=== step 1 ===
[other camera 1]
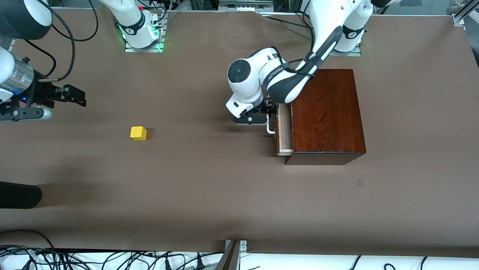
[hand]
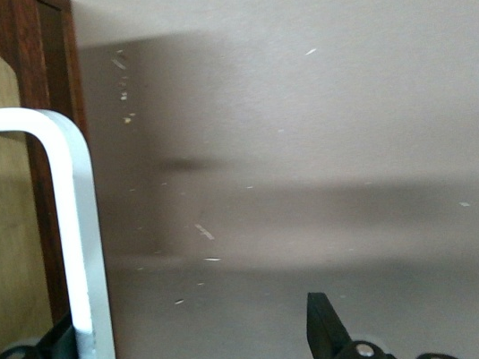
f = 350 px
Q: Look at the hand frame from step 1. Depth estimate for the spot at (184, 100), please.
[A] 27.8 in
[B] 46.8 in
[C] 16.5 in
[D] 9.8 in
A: [D]
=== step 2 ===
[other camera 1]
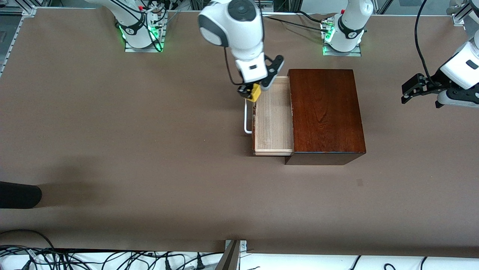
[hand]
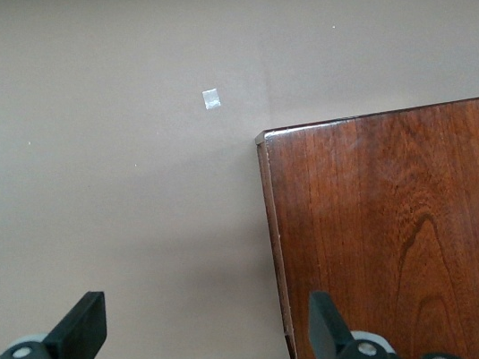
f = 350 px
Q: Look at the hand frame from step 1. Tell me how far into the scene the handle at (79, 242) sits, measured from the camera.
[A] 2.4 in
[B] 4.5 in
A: [B]
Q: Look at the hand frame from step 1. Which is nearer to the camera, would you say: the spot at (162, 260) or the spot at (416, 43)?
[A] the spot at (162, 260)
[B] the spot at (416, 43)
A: [B]
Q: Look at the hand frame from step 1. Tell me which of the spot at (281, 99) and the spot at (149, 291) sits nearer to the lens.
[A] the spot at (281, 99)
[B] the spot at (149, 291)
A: [A]
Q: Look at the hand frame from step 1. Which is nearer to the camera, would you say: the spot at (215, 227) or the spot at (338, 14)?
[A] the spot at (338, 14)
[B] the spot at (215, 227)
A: [A]
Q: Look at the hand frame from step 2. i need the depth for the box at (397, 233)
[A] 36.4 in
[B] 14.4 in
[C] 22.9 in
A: [B]
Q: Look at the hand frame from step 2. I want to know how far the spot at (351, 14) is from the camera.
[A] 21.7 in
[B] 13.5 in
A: [A]
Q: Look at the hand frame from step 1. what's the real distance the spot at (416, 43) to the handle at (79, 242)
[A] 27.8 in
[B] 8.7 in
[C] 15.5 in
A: [B]
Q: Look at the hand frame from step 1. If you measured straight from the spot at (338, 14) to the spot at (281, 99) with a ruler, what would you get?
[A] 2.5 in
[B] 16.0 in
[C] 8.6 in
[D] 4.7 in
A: [A]
